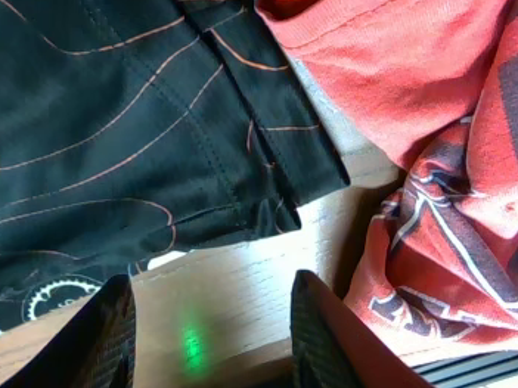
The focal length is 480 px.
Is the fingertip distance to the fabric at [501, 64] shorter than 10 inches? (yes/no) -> yes
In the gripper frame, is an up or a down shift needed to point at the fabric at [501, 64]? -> up
